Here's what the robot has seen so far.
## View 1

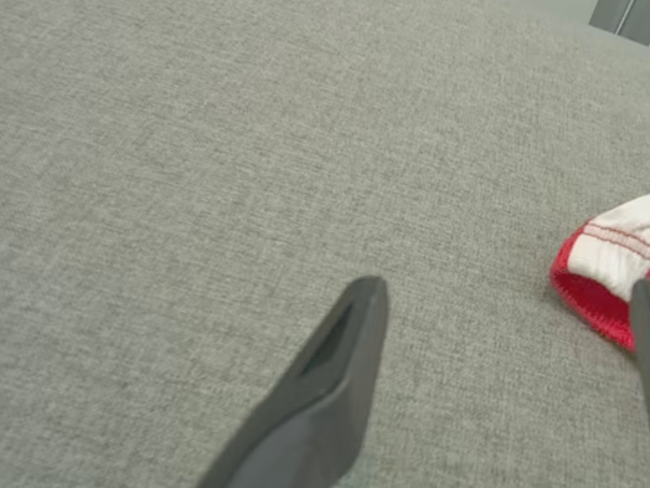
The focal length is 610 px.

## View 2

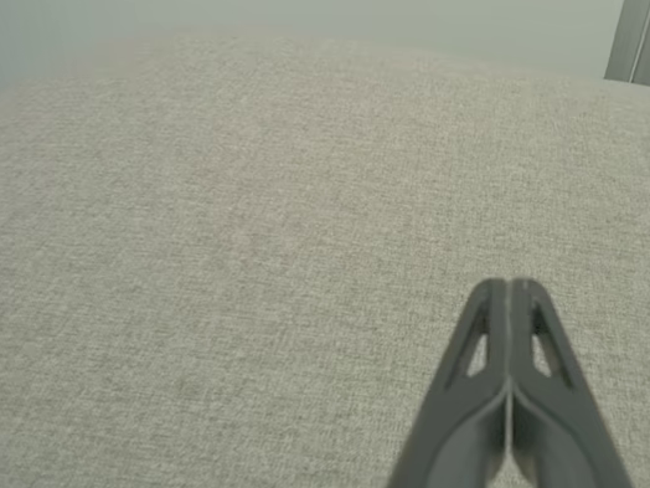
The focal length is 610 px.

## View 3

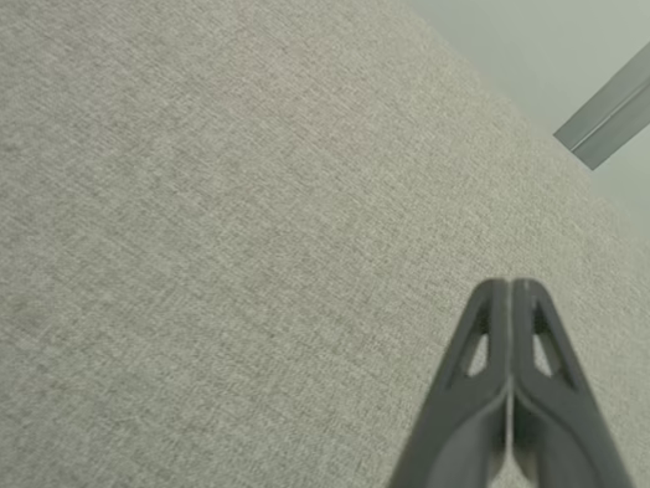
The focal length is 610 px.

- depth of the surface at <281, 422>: 18.4 centimetres
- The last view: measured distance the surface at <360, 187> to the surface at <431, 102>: 10.4 centimetres
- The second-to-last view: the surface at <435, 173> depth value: 29.8 centimetres
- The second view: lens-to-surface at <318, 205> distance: 28.1 centimetres
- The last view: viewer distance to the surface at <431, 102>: 33.8 centimetres
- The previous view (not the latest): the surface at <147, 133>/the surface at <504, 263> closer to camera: the surface at <504, 263>
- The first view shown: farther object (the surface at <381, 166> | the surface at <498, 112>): the surface at <498, 112>
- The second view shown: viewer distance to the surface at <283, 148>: 32.3 centimetres
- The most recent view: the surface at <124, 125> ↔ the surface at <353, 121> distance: 10.0 centimetres
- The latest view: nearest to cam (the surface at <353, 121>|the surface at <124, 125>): the surface at <124, 125>
